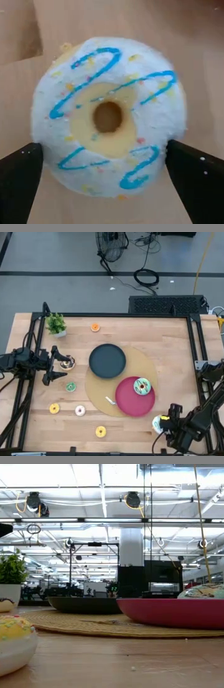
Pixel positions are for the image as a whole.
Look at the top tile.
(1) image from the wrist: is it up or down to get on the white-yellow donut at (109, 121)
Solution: up
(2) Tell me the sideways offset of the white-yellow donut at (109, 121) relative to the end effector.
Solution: 0.3 centimetres right
